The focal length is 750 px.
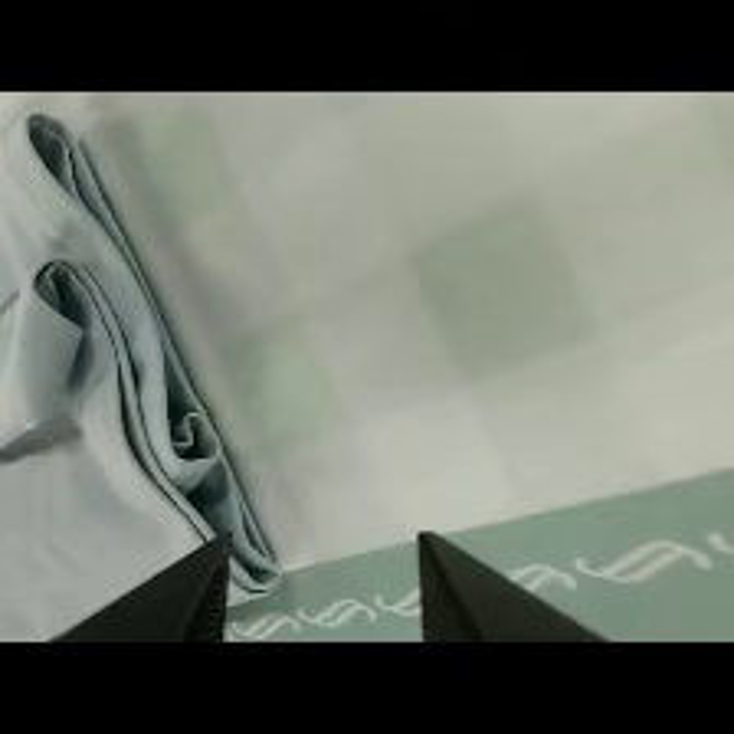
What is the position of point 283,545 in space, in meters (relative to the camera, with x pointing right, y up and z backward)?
(-0.014, -0.054, -0.294)

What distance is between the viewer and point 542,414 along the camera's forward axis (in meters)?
0.223

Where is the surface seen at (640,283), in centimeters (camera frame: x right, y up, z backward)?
(8.5, 3.3, -19.8)

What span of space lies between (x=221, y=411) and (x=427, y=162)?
12.4 centimetres

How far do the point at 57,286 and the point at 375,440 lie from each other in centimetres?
14.6

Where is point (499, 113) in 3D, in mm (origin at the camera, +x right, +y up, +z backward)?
(49, 80, -204)

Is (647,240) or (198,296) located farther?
(198,296)

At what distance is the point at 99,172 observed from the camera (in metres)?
0.284

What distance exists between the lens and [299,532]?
28.8 cm

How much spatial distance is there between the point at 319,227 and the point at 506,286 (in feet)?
0.210

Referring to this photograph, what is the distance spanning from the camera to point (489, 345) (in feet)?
0.738

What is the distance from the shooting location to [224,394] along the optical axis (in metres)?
0.287

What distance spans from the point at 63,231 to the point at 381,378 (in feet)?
0.465

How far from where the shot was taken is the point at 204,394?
292mm

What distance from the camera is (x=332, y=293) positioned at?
0.248m

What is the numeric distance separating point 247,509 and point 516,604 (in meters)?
0.162

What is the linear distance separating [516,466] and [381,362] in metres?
0.054

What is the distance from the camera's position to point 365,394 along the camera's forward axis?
254 millimetres

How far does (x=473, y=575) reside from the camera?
6.49 inches

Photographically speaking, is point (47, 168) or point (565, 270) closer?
point (565, 270)
